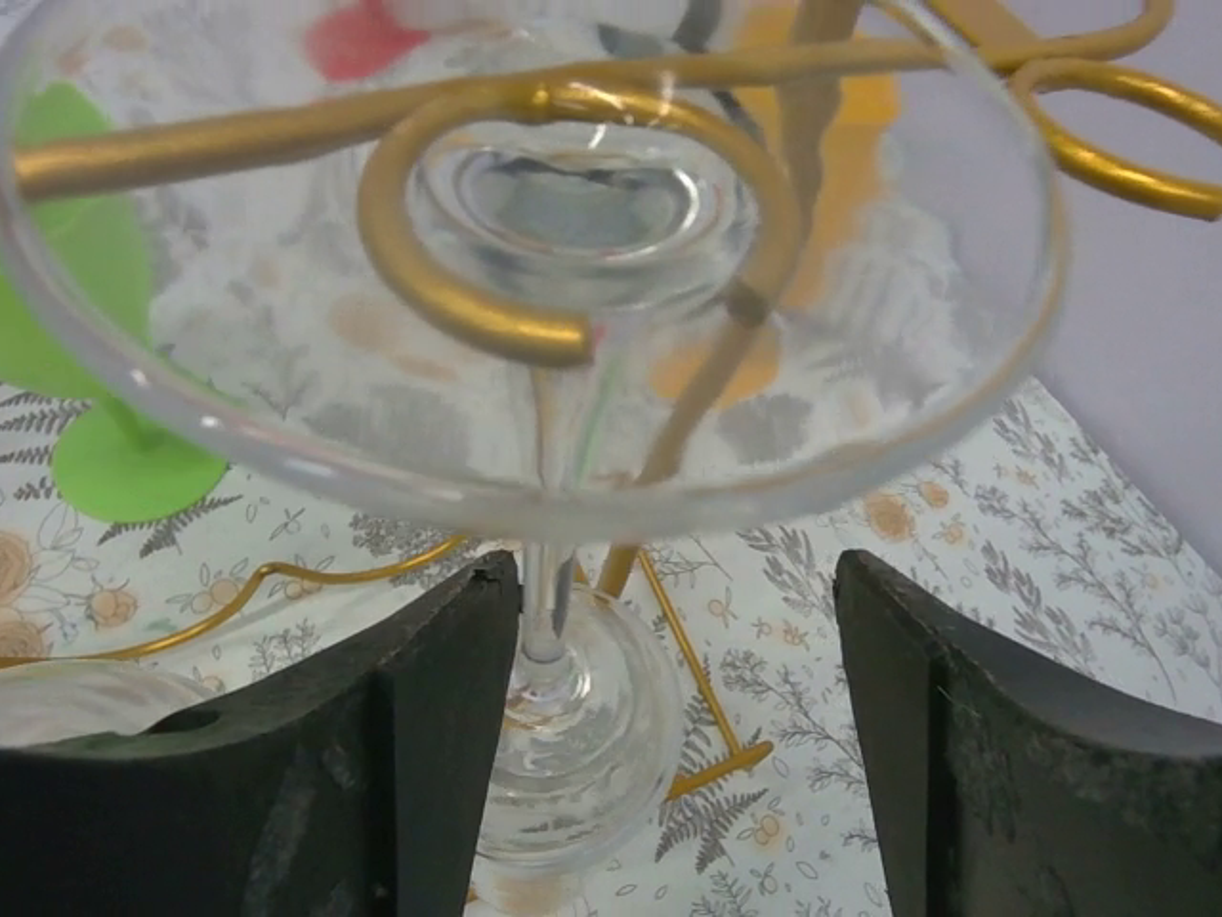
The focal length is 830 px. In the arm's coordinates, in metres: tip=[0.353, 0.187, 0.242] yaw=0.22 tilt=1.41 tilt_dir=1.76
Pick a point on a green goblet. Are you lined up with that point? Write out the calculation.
Green goblet: pixel (134, 476)
Spot straight below the gripper: (579, 794)
Gap right in the image: about -0.219 m
Gap up in the image: about 0.133 m
Image right, in the arm's axes = (cos(yaw), sin(yaw)) = (cos(0.22), sin(0.22)) = (0.976, 0.218)
Image up, in the arm's axes = (-sin(yaw), cos(yaw)) = (-0.218, 0.976)
Move = gap right * image right + gap up * image up = -0.219 * (0.976, 0.218) + 0.133 * (-0.218, 0.976) = (-0.243, 0.082) m
Goal = tip + move = (0.353, 0.187) + (-0.243, 0.082) = (0.110, 0.269) m
Distance to move = sqrt((-0.243)^2 + 0.082^2) = 0.256 m
Lined up (within 0.02 m)? 0.256 >= 0.02, so no
